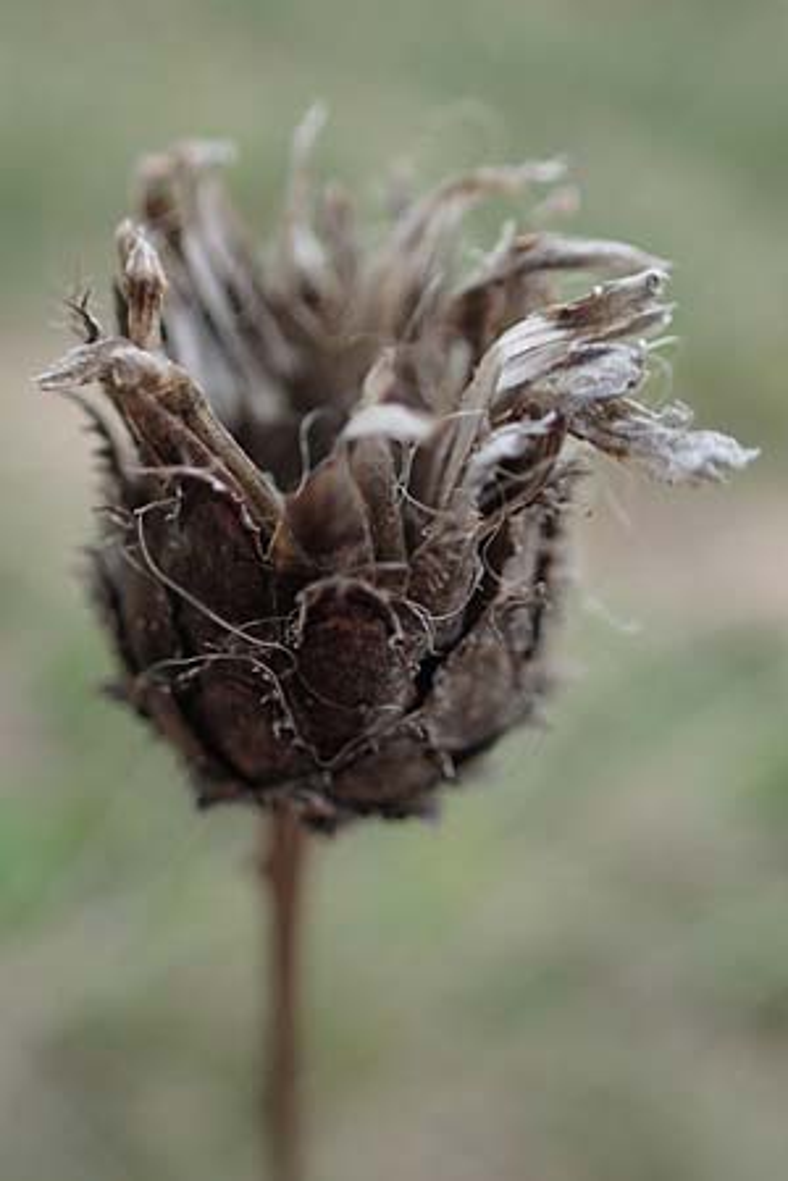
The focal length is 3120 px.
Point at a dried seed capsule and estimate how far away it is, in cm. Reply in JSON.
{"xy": [355, 476], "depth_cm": 10.2}
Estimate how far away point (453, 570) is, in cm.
10.4
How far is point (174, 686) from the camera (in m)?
0.110
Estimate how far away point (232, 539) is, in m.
0.104
